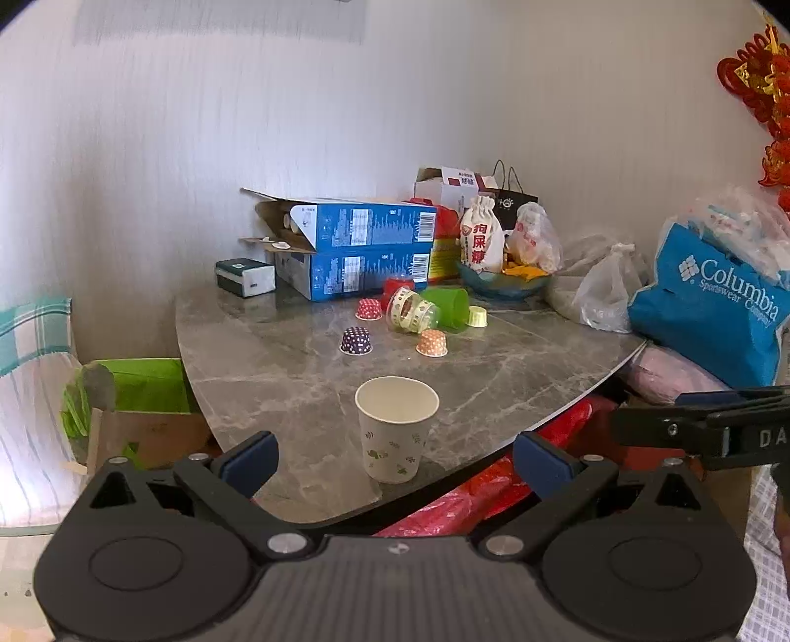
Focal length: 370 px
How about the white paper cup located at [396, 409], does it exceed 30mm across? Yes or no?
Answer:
yes
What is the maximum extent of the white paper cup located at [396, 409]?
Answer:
Approximately 95mm.
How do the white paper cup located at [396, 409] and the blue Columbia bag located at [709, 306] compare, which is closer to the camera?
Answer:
The white paper cup is the nearer one.
